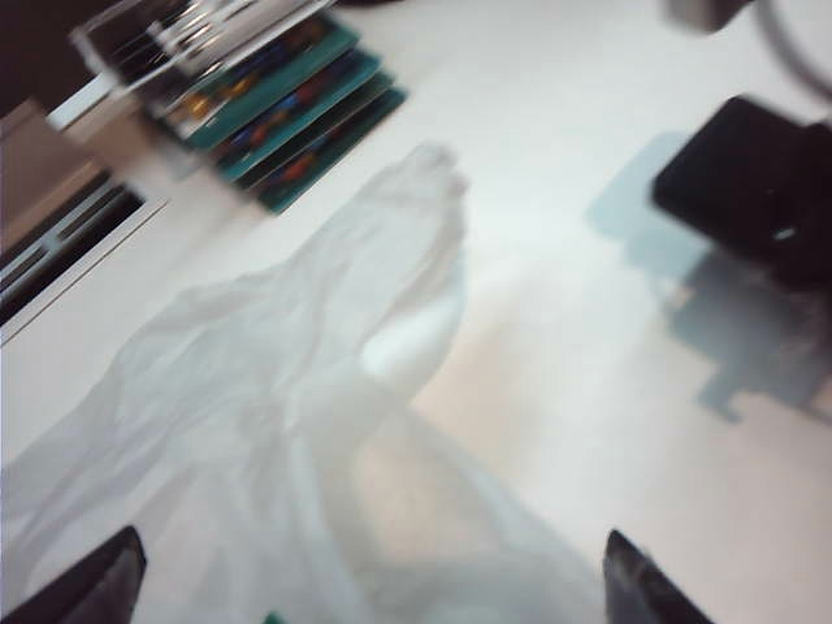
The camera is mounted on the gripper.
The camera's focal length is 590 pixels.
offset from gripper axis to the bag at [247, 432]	4.1 centimetres left and 2.8 centimetres down.
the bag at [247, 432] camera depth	16.2 centimetres.
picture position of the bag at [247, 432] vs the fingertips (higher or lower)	Higher.
